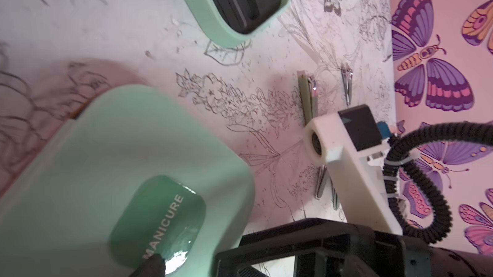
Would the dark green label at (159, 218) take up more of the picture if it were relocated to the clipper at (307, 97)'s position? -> No
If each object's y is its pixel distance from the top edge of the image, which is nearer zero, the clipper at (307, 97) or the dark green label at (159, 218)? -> The clipper
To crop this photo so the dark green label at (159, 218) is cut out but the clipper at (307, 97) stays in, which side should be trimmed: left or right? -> Left
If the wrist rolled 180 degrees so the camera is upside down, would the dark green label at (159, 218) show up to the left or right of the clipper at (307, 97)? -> Right
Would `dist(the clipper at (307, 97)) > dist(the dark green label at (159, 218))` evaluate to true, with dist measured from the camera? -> Yes
